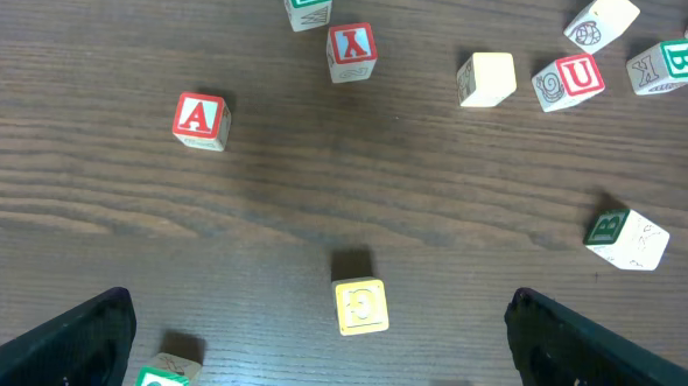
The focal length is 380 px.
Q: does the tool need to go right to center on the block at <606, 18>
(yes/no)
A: yes
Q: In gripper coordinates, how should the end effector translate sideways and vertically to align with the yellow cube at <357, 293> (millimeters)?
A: Shift 25 millimeters to the right and 95 millimeters down.
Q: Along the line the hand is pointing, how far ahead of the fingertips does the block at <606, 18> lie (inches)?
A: 9.2 inches forward.
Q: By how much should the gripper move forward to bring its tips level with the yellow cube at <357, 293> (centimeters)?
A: Close to 10.7 centimeters.
